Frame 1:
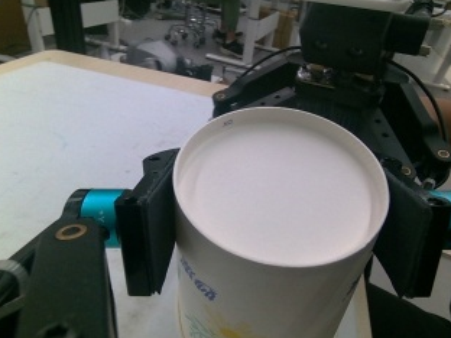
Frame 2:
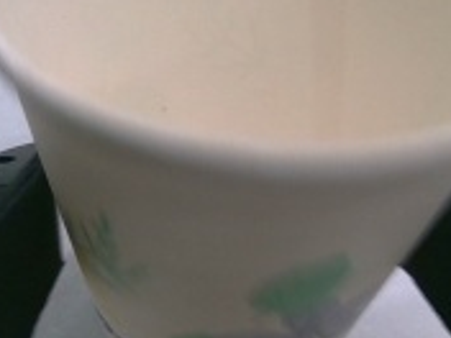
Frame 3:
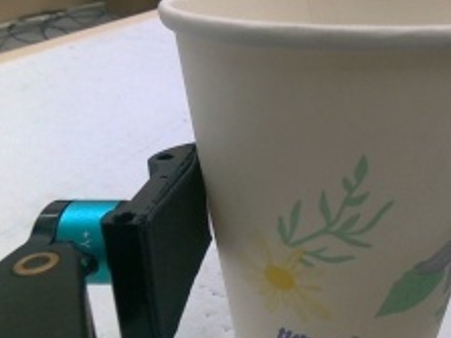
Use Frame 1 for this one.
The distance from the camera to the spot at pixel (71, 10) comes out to 1191 mm.
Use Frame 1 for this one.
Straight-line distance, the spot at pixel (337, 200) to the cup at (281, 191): 15 mm.
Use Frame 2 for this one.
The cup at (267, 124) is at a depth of 108 mm.
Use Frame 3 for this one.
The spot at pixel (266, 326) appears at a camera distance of 88 mm.
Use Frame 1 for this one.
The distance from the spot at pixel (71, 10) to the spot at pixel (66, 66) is 827 mm.
